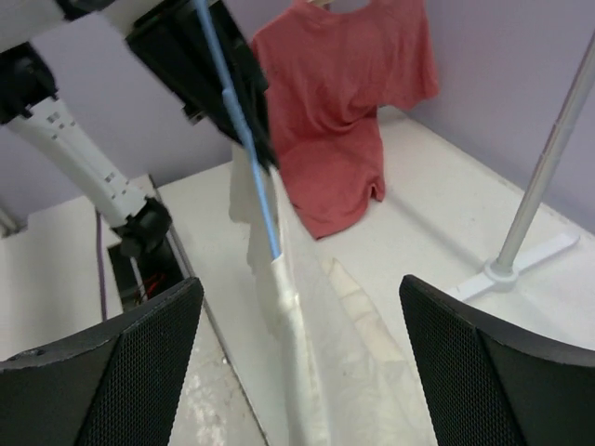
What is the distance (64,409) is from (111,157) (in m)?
0.877

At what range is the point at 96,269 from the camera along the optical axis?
69.8 centimetres

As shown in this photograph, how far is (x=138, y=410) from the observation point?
0.297 feet

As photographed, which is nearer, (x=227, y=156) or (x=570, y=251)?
(x=570, y=251)

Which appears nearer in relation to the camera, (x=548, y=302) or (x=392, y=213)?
(x=548, y=302)

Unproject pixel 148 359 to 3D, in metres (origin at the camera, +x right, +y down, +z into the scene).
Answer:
(-0.042, 0.035, 0.096)

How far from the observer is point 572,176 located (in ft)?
2.376

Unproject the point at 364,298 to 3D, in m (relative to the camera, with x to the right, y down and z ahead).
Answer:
(0.099, 0.115, 0.602)

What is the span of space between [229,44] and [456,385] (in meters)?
0.257

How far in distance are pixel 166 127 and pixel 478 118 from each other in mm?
735

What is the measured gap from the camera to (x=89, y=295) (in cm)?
65.8

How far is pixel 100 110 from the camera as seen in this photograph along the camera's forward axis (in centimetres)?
75.0

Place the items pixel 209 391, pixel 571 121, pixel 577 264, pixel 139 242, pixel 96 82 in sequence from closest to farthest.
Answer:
1. pixel 571 121
2. pixel 209 391
3. pixel 139 242
4. pixel 577 264
5. pixel 96 82

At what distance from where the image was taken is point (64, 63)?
0.671 meters

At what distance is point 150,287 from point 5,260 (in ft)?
1.102

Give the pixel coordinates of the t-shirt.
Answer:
(325,353)

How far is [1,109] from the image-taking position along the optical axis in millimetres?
424

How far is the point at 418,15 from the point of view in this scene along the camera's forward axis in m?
0.796
